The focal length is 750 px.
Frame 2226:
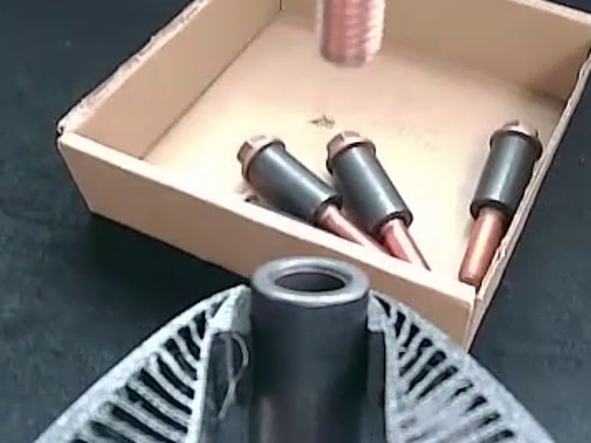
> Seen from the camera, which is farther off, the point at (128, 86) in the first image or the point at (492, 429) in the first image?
the point at (128, 86) in the first image
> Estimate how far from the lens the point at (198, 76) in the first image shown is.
0.329 meters
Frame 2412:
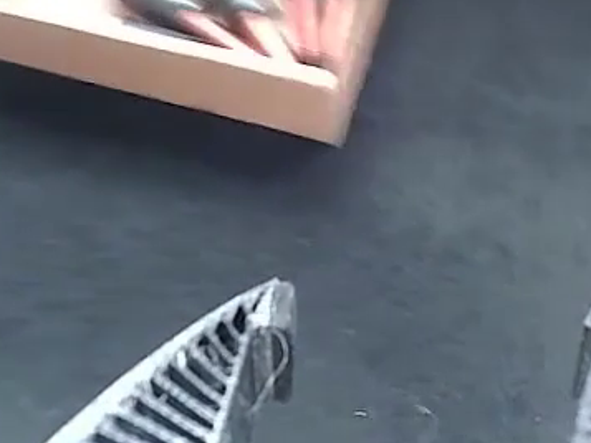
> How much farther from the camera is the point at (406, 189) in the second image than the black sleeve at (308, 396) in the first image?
0.156 meters
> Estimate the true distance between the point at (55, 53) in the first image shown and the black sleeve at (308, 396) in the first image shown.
0.291 meters
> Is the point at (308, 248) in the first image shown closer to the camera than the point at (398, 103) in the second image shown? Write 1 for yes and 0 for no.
1
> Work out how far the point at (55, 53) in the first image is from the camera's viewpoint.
0.364 meters
